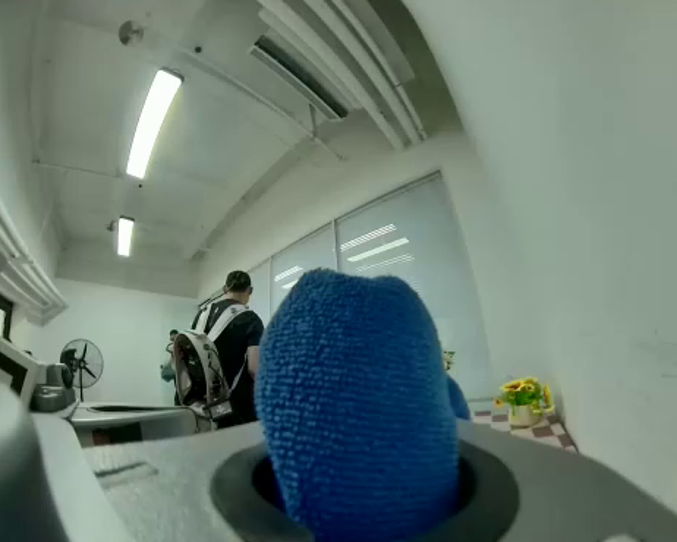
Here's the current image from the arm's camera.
Of the surface at (213, 280) and the blue cloth at (353, 406), the lower depth value goes to the blue cloth at (353, 406).
The surface at (570, 268) sits 1.2 feet from the camera.
Given the surface at (271, 210) and the surface at (504, 264), the farther one from the lens is the surface at (271, 210).
